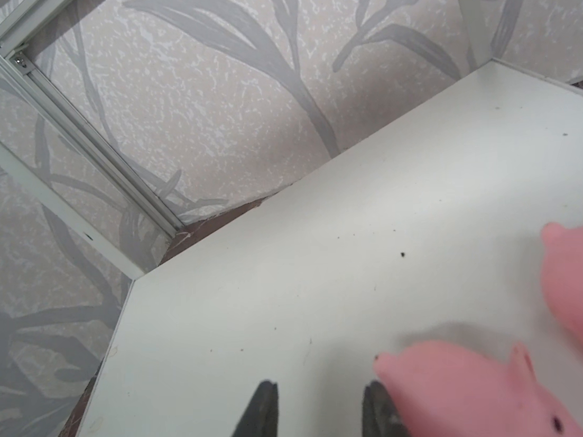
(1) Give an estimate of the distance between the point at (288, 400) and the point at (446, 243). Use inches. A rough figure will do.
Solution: 3
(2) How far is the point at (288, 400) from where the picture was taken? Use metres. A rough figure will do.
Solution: 0.14
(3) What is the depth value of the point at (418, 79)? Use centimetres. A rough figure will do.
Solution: 47
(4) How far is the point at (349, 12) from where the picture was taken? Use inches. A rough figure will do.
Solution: 17
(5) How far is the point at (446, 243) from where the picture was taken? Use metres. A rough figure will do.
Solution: 0.14
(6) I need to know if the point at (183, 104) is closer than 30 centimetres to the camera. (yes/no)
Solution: No.
